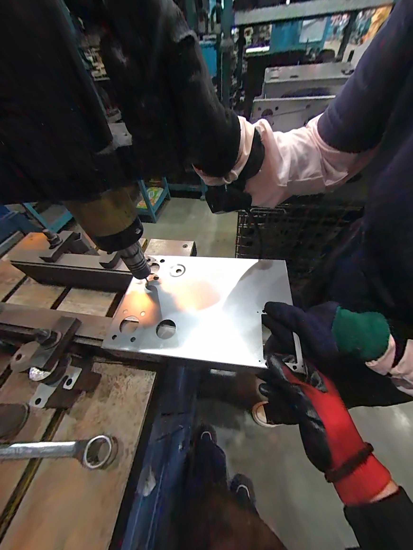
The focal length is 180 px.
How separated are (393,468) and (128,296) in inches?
61.44

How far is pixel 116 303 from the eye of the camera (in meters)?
0.430

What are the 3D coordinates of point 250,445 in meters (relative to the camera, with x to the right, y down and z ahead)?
(0.214, 0.828, 0.859)

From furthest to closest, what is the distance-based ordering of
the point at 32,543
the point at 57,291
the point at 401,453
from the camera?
the point at 401,453, the point at 57,291, the point at 32,543

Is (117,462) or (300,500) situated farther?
(300,500)

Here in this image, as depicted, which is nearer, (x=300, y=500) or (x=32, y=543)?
(x=32, y=543)

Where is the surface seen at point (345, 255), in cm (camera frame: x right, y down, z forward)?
(23.8, -3.4, 30.4)

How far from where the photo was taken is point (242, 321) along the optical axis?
289 mm

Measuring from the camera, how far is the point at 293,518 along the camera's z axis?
72.2 cm

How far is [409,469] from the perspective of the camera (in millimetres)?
888

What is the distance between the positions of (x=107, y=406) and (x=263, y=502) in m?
0.961

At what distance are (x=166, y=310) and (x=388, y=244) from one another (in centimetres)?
36.9

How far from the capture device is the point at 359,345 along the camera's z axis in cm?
23.9

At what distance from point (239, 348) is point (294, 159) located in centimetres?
28.0

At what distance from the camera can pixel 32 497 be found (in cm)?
25.8

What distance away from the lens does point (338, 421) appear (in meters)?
0.192

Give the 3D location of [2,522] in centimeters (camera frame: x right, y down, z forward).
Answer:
(-27.7, 33.7, 24.2)

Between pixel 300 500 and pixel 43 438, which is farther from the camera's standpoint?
pixel 300 500

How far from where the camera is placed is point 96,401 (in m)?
0.316

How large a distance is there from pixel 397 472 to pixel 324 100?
5.419ft

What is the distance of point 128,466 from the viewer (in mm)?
262

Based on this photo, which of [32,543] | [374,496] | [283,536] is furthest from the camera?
[283,536]
